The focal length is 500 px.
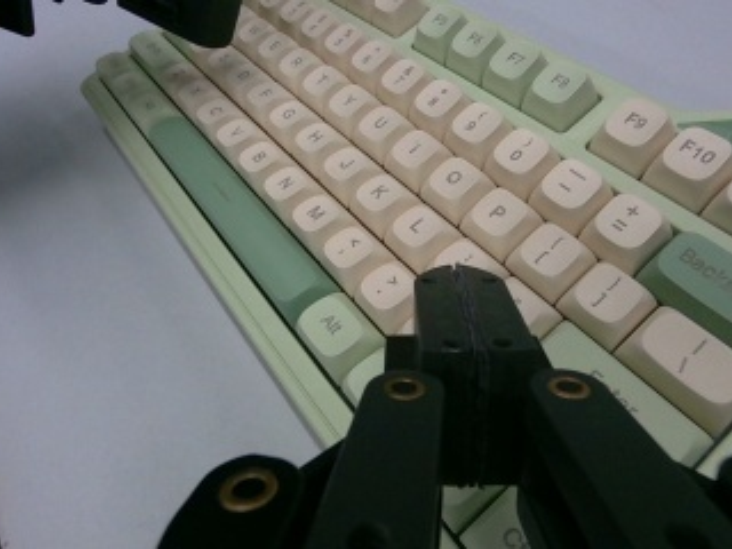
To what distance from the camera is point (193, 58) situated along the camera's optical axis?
231 mm

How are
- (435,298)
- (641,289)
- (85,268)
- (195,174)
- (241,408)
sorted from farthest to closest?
(85,268)
(195,174)
(241,408)
(641,289)
(435,298)

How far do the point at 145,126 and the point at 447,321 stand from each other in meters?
0.180

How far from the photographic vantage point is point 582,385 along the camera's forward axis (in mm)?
68

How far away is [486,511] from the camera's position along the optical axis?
9.7cm

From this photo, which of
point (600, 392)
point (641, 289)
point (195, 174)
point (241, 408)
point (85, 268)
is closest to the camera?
point (600, 392)

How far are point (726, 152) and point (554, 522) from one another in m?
0.111

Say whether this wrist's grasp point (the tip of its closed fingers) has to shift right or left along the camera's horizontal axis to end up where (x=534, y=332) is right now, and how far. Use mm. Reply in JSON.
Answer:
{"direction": "right", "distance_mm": 22}

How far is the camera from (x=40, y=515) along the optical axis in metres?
0.162

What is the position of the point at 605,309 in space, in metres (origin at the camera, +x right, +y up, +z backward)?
(0.058, -0.009, -0.116)

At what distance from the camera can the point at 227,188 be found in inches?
6.91

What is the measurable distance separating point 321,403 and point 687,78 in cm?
18.7

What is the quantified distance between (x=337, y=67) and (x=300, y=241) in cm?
8.1

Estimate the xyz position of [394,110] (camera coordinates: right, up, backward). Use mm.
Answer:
(10, 57, -172)

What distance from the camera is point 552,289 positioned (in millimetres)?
124

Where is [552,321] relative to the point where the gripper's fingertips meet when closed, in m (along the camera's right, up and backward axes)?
(0.027, -0.005, -0.009)

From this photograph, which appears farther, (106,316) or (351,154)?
(106,316)

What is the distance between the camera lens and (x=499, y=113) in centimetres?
15.3

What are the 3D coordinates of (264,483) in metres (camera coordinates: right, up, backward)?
(-0.012, -0.024, -0.059)

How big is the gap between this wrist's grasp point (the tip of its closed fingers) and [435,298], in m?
0.022

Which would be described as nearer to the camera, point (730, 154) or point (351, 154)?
point (730, 154)

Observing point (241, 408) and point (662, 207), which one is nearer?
point (662, 207)

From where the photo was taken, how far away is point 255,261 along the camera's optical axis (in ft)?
0.518

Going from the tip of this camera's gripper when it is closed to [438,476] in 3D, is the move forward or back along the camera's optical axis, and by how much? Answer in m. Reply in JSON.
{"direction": "back", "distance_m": 0.057}

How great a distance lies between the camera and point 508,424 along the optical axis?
0.073 metres

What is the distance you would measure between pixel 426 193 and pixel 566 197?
1.66 inches

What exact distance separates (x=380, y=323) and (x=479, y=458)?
0.064m
